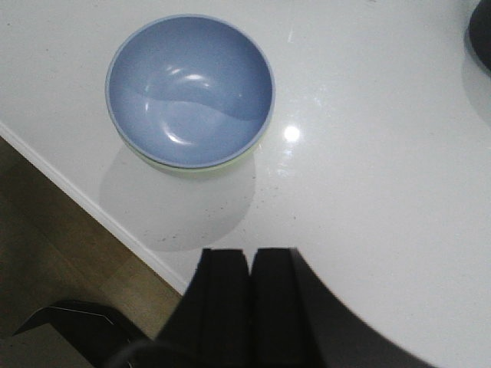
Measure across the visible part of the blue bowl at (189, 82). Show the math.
True size ≈ 13.4 cm
Edges: (106, 92), (272, 92)
Apparent size = 272 - 106 = 166 px
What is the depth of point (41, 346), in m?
0.726
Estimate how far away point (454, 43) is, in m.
0.440
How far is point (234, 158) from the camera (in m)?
0.298
